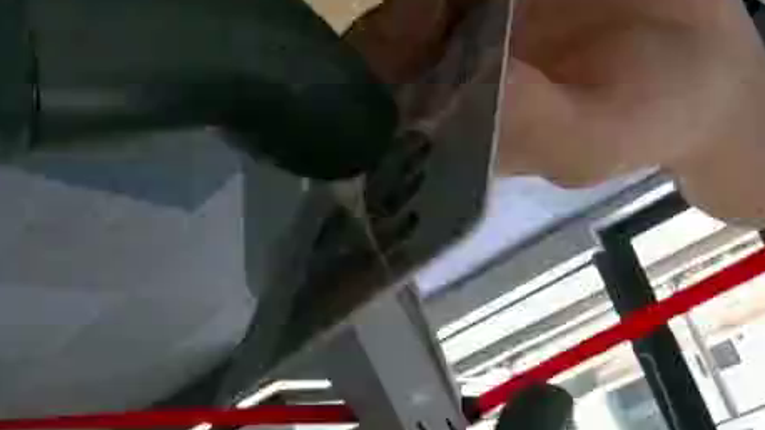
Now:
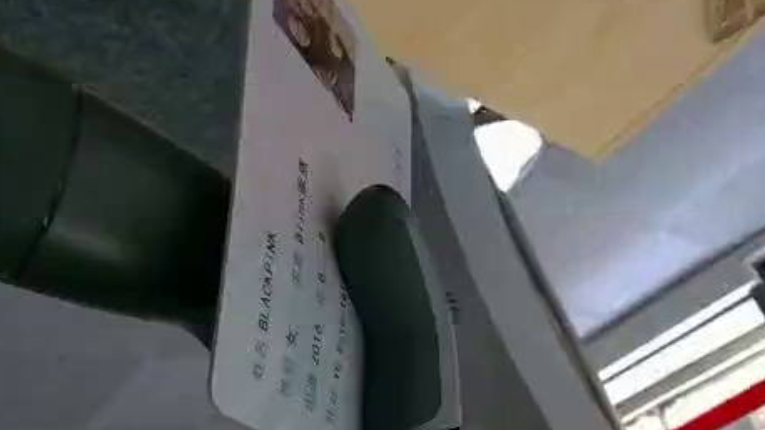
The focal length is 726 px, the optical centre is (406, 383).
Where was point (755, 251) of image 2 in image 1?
[599, 220]
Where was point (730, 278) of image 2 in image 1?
[577, 242]
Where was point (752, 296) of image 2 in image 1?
[593, 262]
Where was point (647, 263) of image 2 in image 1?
[503, 224]
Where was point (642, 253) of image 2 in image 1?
[498, 214]
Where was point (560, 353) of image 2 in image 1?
[401, 310]
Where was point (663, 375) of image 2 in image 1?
[516, 332]
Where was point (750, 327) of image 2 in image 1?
[594, 289]
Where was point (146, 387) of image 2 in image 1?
out of view
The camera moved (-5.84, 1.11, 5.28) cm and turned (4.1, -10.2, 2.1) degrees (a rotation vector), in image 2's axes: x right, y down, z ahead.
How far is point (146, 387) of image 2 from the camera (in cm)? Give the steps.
In image 1: out of view, so can't triangulate
Depth ≈ 252.0 cm
